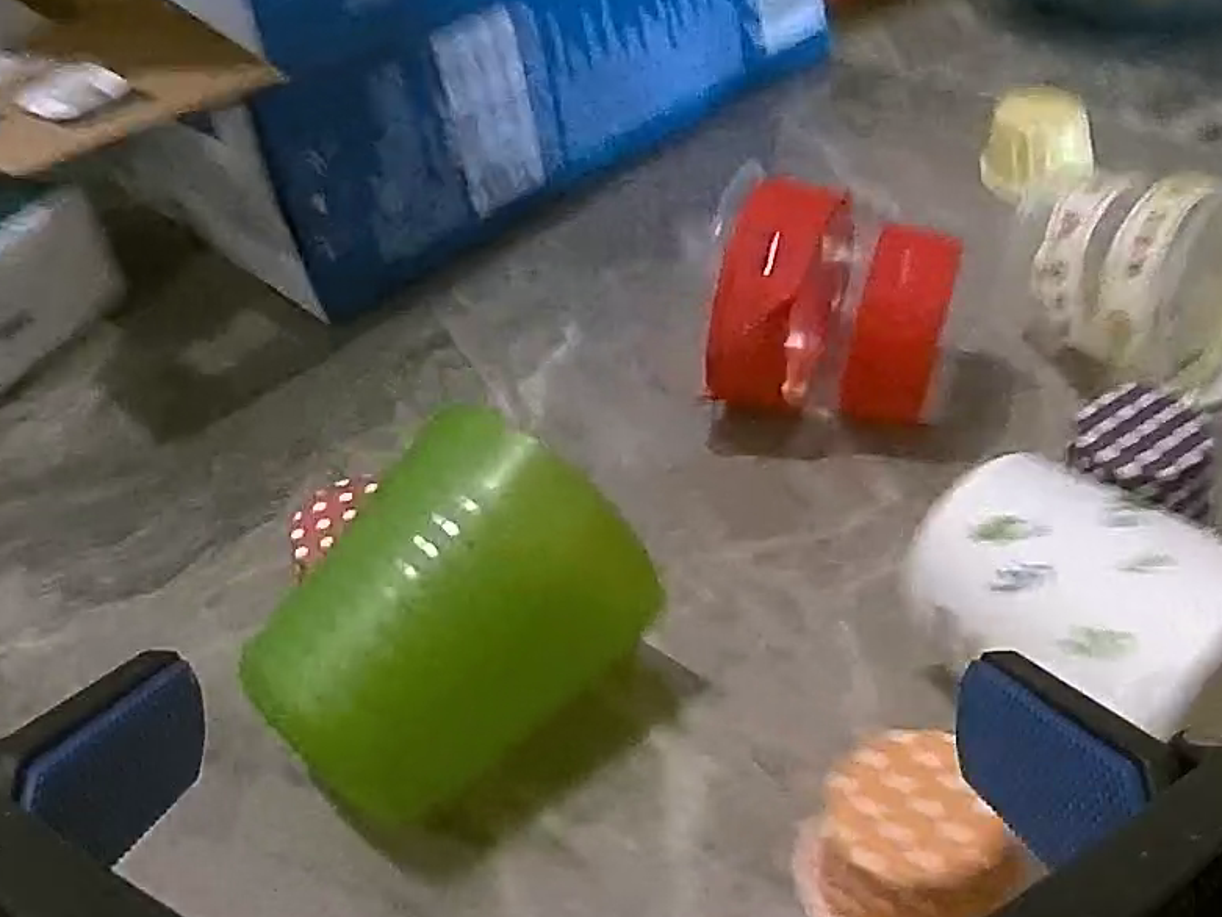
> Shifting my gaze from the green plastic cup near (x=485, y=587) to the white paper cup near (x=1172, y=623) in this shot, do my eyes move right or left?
right
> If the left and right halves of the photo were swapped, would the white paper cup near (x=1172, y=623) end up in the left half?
yes
